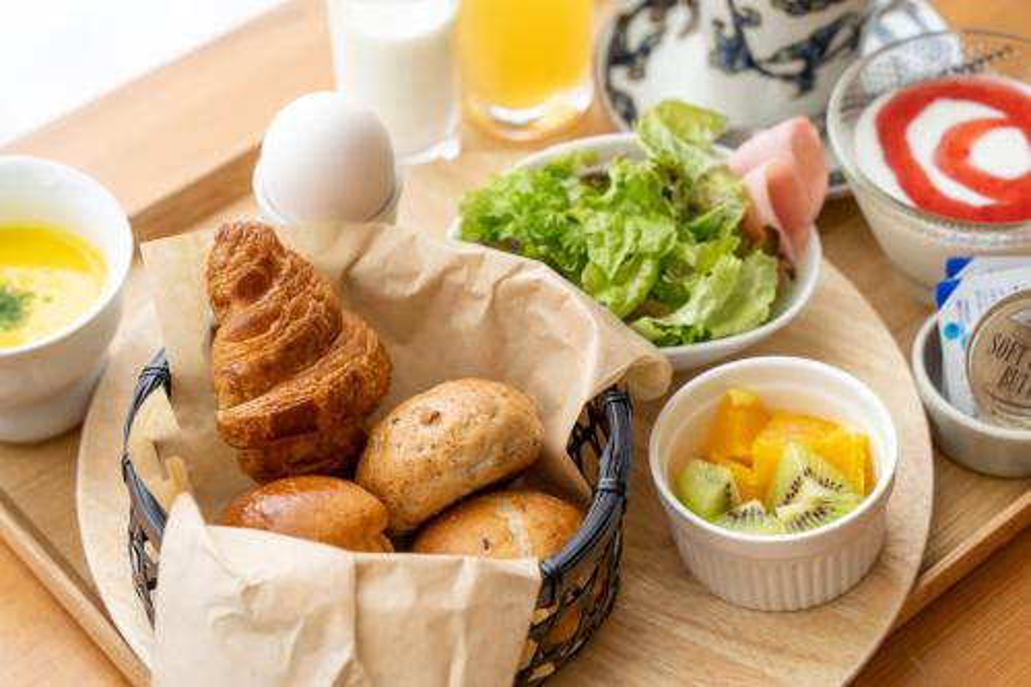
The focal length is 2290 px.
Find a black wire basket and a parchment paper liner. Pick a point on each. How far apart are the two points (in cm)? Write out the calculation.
Black wire basket: at (559, 574), depth ≈ 67.2 cm
Parchment paper liner: at (341, 589), depth ≈ 65.1 cm
Offset in the image plane ≈ 6.3 cm
Depth offset = 67.2 − 65.1 = 2.1 cm
Straight-line distance = √(offset in the image plane² + depth offset²) = √(6.3² + 2.1²) = 6.6 cm
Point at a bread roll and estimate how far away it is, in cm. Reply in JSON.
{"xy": [448, 448], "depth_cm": 71.6}
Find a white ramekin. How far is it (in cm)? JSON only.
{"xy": [778, 553], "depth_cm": 71.8}
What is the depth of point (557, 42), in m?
0.939
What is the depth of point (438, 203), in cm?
90.6
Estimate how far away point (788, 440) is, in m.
0.751
